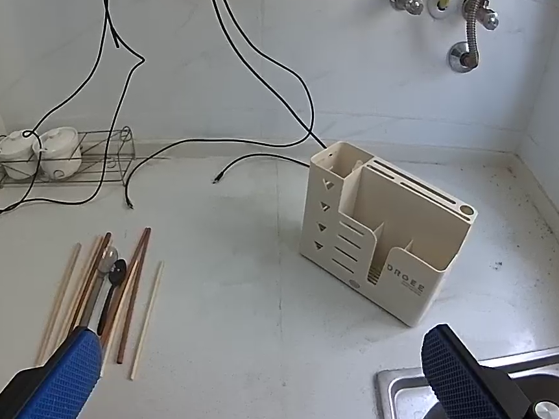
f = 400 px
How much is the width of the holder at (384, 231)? 21.3 centimetres or so.
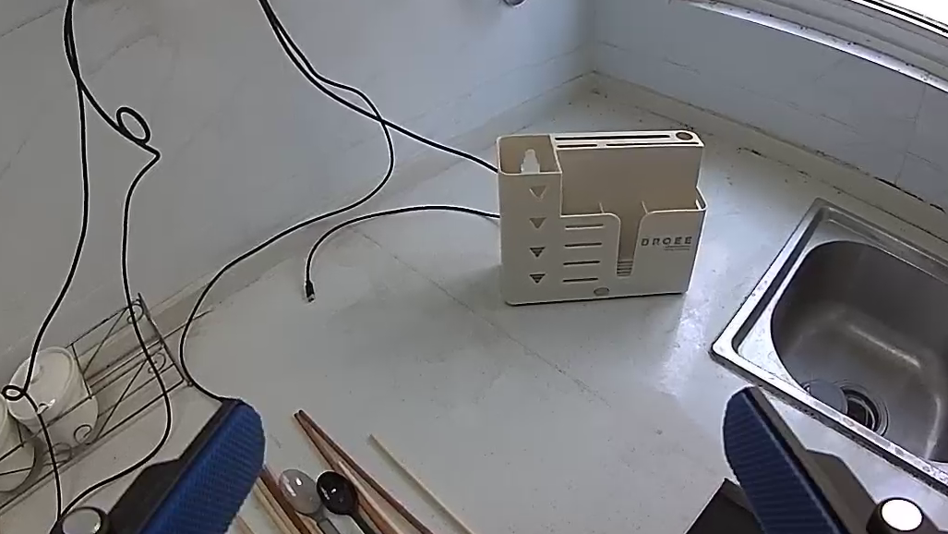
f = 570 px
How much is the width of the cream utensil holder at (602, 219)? 20.8 centimetres or so.
